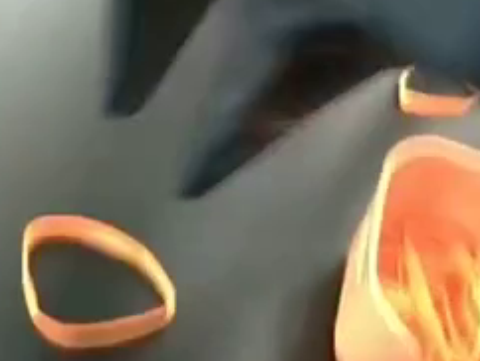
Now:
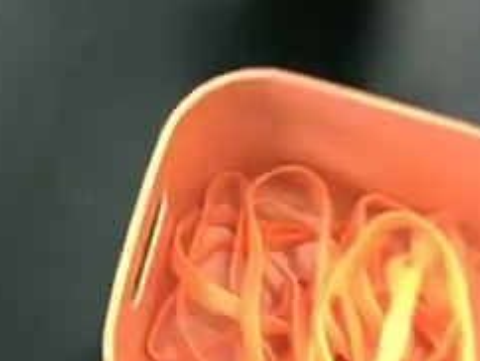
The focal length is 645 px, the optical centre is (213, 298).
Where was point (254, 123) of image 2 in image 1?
[423, 189]
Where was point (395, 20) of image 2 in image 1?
hidden
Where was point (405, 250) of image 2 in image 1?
out of view
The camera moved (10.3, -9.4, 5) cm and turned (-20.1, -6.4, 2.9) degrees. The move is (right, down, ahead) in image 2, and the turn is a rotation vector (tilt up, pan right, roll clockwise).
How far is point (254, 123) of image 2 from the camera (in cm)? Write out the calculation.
Match in image 1: (423, 189)
Lens distortion: small
Corrected for the turn = (423, 189) rotated by (20.1, 6.4, -2.9) degrees = (530, -98)
Parallax in x = 530 - 254 = 276 px
Pixels from centre = 530 - 213 = 317 px
Depth = (focal length · move right - pixels from centre · move ahead) / parallax = (645 · 10.3 - 317 · 5) / 276 = (6643.5 - 1585) / 276 = 5058.5 / 276 = 18.3 cm
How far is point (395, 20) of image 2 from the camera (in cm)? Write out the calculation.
Match in image 1: hidden, so can't triangulate
Depth by eye ≈ 24.3 cm
